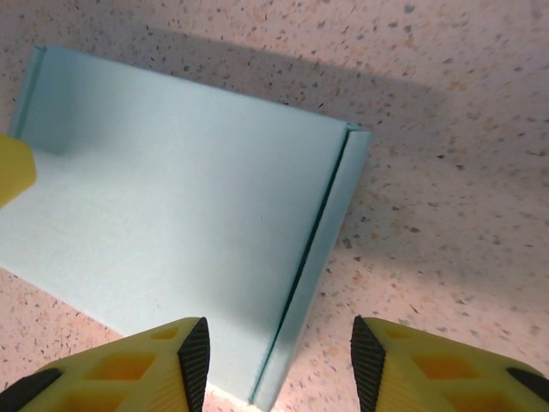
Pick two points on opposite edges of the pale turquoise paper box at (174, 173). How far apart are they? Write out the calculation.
Real span ≈ 10.1 cm
Edge pixels: (117, 330), (206, 86)
Apparent span = sqrt((206 - 117)^2 + (330 - 86)^2) = 260 px
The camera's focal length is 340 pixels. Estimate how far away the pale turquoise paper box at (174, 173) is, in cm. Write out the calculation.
Distance = focal length * real span / apparent span = 340 * 10.1 / 260 = 13.2 cm
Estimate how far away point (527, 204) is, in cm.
12.9
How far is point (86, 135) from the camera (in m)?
0.140
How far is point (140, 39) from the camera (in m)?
0.185
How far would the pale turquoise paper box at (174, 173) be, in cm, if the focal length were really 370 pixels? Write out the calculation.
Distance = focal length * real span / apparent span = 370 * 10.1 / 260 = 14.4 cm
